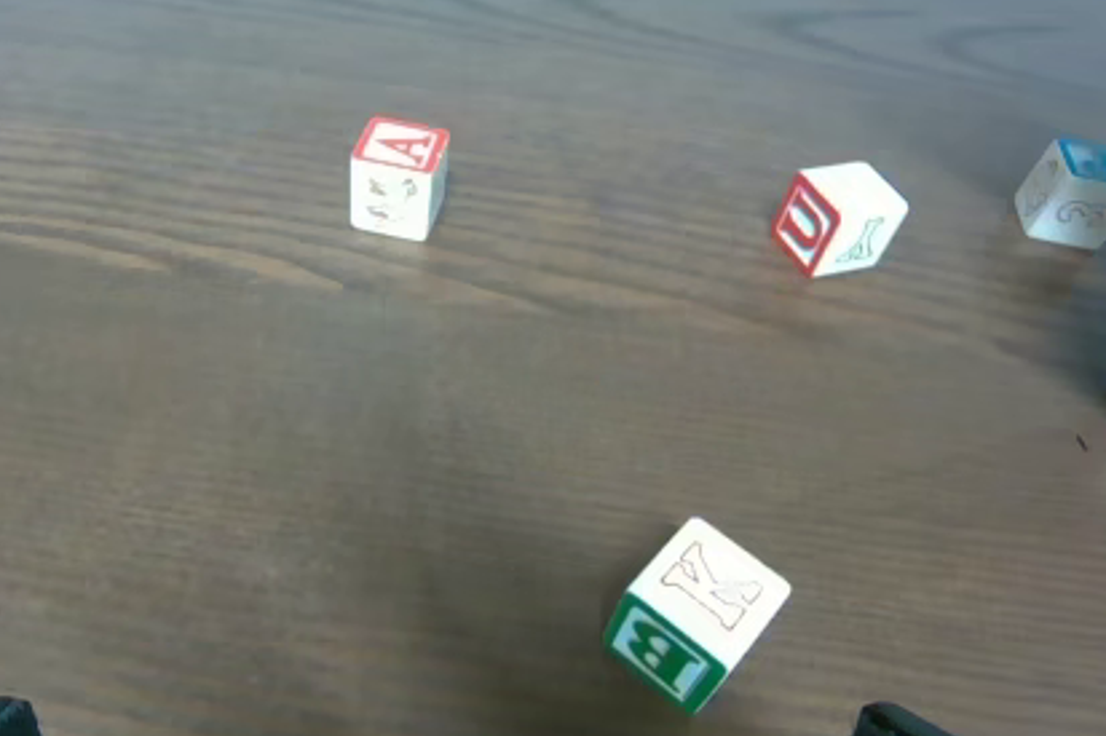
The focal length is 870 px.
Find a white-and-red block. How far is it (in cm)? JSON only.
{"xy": [842, 212], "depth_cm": 30.9}
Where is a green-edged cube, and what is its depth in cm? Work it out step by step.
Pixel: (705, 598)
Edge pixels: (643, 679), (741, 548)
Size in the image = sqrt((741 - 643)**2 + (679 - 548)**2) = 164 px
Physical size ~ 4.1 cm
Distance from the camera = focal length * physical size / size in the image = 870 * 4.1 / 164 = 21.7 cm
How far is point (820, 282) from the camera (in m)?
0.332
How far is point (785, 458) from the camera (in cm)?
27.5
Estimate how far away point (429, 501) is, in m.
0.254
